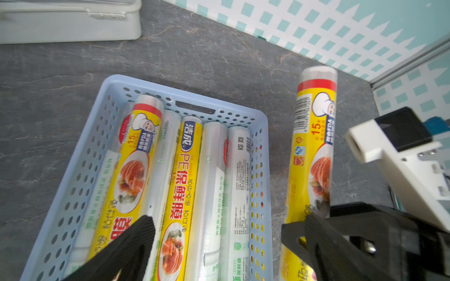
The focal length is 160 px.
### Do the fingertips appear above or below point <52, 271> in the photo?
above

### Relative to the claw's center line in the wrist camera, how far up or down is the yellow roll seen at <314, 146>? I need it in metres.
up by 0.009 metres

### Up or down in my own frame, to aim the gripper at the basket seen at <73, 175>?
down

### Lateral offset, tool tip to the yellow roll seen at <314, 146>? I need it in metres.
right by 0.087 metres

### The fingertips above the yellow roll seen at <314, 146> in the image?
no

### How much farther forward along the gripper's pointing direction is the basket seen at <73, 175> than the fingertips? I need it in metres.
around 0.074 metres

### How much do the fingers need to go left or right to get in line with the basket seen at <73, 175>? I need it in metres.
left by 0.170 metres

